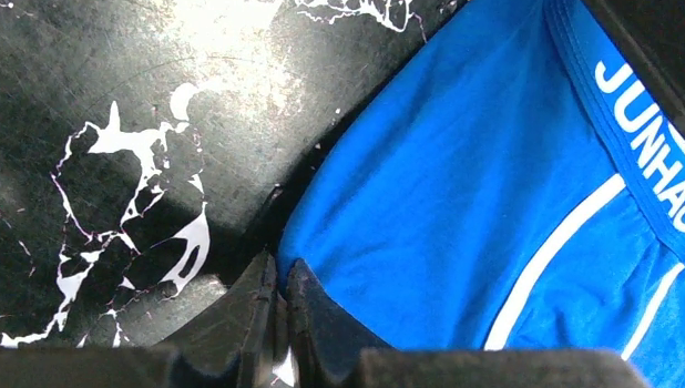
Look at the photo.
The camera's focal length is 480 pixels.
what depth is pixel x=23, y=251 at
In cm, please.
11.8cm
Judge whether pixel x=309, y=257 lies more than 6cm away from the camera. (Y/N)
Y
Which lies at a shorter distance from the camera: pixel x=575, y=109 or pixel x=163, y=140?
pixel x=163, y=140
Would you say pixel x=115, y=275 sits under 8cm away from the camera? (Y/N)
N
